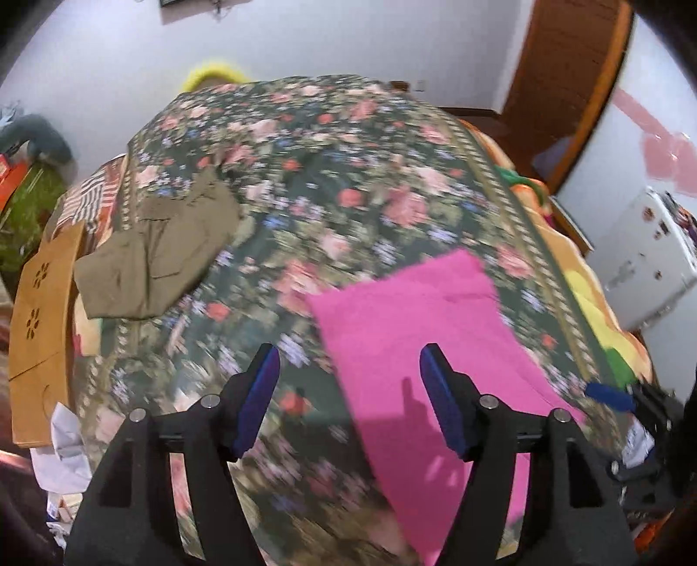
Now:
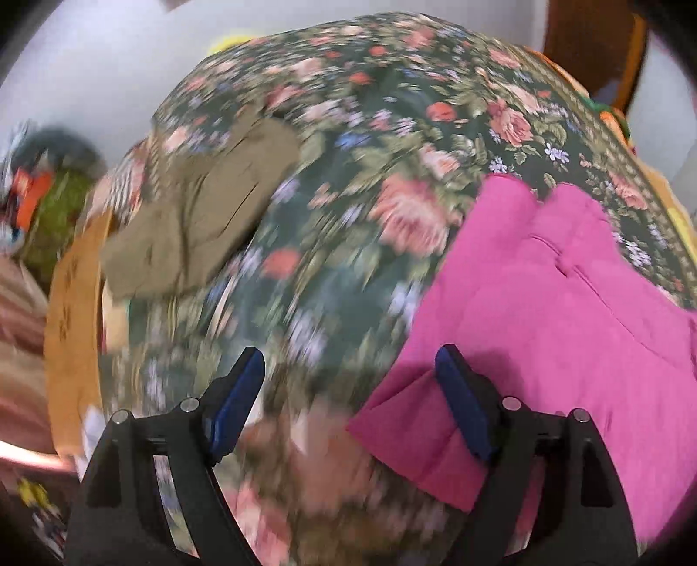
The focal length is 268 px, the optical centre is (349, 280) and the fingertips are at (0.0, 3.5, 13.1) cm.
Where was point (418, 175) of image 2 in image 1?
[314, 258]
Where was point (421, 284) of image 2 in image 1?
[303, 339]
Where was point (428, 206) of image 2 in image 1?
[317, 282]
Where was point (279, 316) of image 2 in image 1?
[214, 349]
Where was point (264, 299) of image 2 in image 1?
[205, 335]
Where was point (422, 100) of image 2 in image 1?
[337, 186]
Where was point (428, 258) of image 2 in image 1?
[309, 322]
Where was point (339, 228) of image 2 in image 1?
[255, 293]
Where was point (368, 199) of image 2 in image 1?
[277, 274]
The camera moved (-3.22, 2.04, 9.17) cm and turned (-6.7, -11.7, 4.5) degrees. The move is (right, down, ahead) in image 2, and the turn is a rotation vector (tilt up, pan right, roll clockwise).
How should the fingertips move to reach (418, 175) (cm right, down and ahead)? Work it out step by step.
In image 1: (314, 258)
Lens distortion: too large to triangulate
Depth by eye ≈ 17.2 cm
Right of the camera ≈ 4.8 cm
Down from the camera ≈ -7.3 cm
From the fingertips = (right, down, depth) − fingertips = (4.8, -7.3, 17.2) − (0.0, 3.5, 13.1) = (4.8, -10.8, 4.1) cm
Would the fingertips close on that exact spot? no
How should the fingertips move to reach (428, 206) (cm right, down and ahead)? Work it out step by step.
In image 1: (317, 282)
Lens distortion: too large to triangulate
Depth by eye ≈ 15.8 cm
Right of the camera ≈ 4.9 cm
Down from the camera ≈ -4.6 cm
From the fingertips = (right, down, depth) − fingertips = (4.9, -4.6, 15.8) − (0.0, 3.5, 13.1) = (4.9, -8.1, 2.7) cm
Would the fingertips close on that exact spot? no
